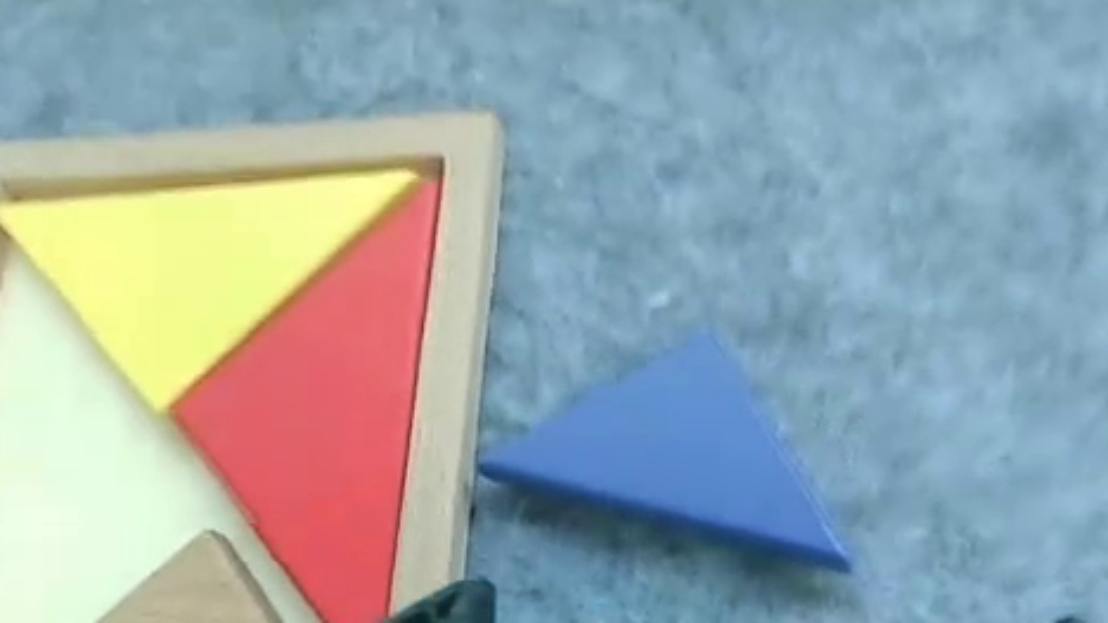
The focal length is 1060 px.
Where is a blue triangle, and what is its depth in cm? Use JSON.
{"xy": [675, 453], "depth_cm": 17.9}
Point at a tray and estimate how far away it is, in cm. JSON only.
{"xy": [465, 313], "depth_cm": 19.8}
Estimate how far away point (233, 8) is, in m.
0.246
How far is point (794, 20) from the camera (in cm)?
21.3
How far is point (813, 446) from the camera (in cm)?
18.5
